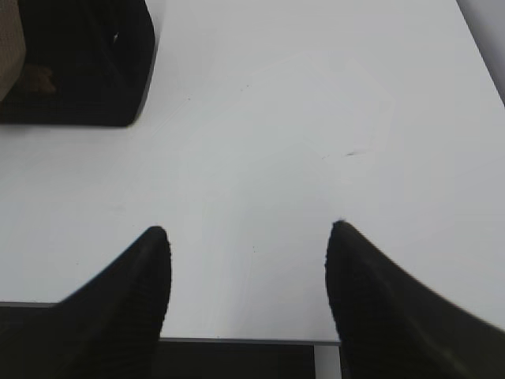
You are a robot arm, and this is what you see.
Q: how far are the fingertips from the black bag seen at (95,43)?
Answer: 30 centimetres.
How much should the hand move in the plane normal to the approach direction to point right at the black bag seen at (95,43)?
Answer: Left by 13 centimetres / up by 4 centimetres.
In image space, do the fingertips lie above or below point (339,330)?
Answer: Above.
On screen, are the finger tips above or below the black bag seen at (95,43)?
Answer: Below.
